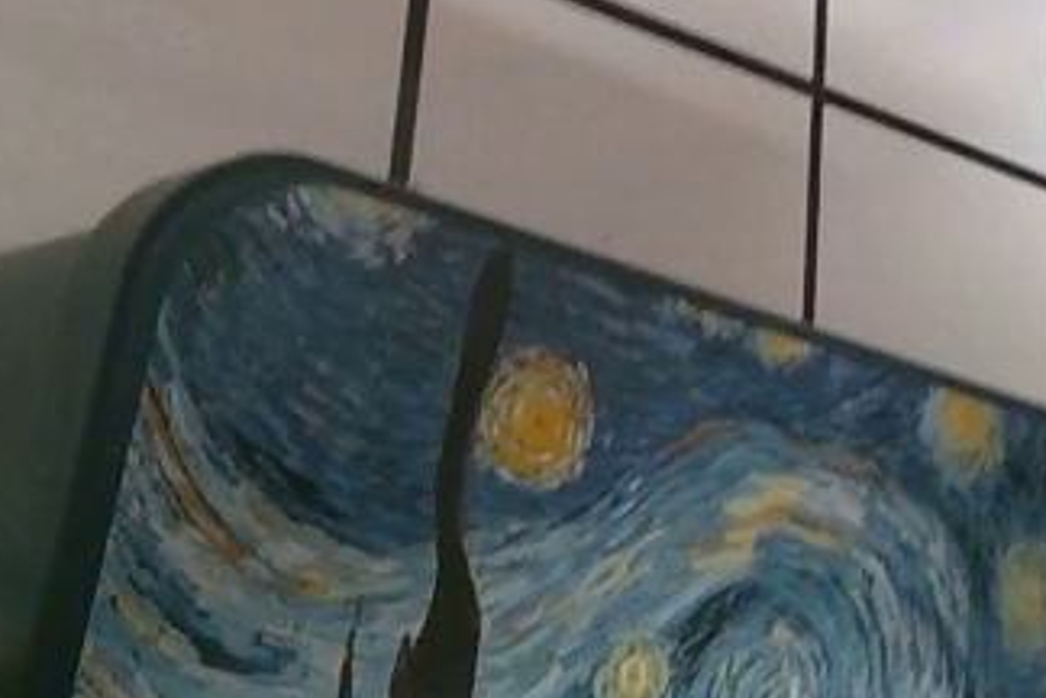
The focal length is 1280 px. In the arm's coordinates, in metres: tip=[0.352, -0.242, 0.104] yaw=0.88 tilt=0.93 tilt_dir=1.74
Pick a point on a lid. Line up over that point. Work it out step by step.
Lid: pixel (644, 634)
Where the gripper would land: (417, 627)
Gap right in the picture ≈ 0.027 m
Gap up in the picture ≈ -0.003 m
Picture right, in the arm's axes = (cos(yaw), sin(yaw)) = (cos(0.88), sin(0.88)) = (0.637, 0.771)
Picture up, in the arm's axes = (-sin(yaw), cos(yaw)) = (-0.771, 0.637)
Move = gap right * picture right + gap up * picture up = 0.027 * (0.637, 0.771) + (-0.003) * (-0.771, 0.637) = (0.020, 0.019) m
Target = tip + move = (0.352, -0.242) + (0.020, 0.019) = (0.372, -0.223) m
Length of the move = sqrt(0.020^2 + 0.019^2) = 0.028 m
Lined up to begin with (within 0.02 m)? 0.028 >= 0.02, so no
